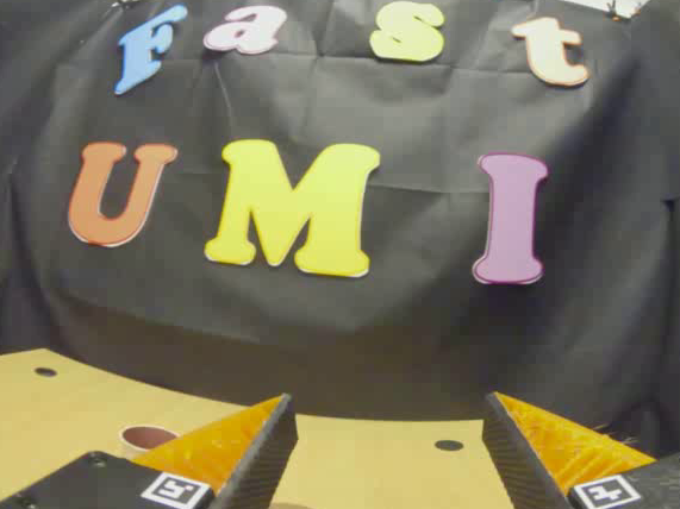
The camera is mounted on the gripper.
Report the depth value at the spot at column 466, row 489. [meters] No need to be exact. Depth: 0.47 m.
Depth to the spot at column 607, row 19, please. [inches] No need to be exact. About 31 in.
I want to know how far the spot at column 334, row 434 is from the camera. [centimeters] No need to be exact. I'd estimate 69 cm.
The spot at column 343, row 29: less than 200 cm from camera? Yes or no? yes
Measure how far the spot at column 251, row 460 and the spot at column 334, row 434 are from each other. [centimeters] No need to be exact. About 68 cm, straight-line.
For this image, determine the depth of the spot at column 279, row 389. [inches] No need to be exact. About 31 in.
